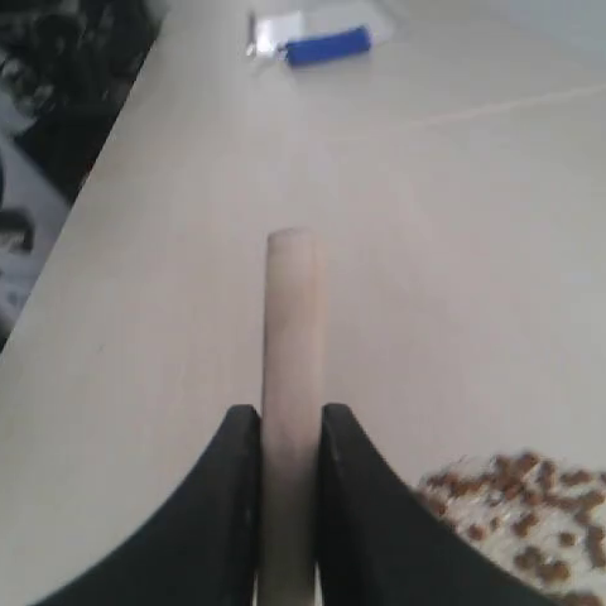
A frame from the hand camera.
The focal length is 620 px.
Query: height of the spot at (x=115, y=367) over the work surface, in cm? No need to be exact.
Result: 0
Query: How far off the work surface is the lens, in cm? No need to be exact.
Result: 30
